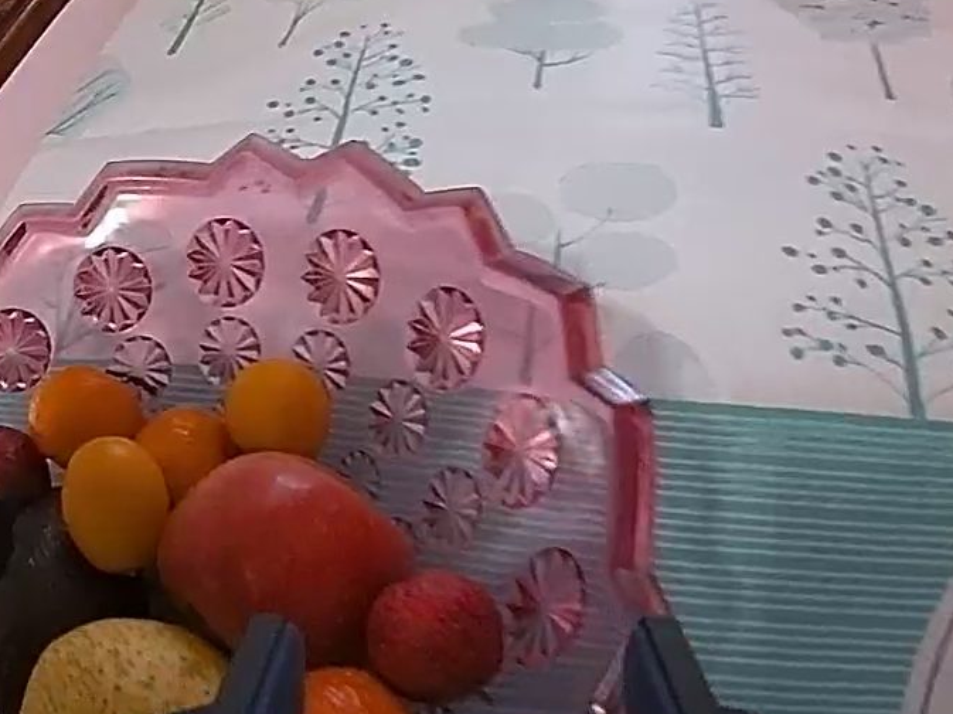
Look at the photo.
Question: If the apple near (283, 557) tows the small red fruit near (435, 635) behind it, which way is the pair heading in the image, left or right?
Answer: Left

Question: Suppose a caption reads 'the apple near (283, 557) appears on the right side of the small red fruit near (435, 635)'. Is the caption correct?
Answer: No

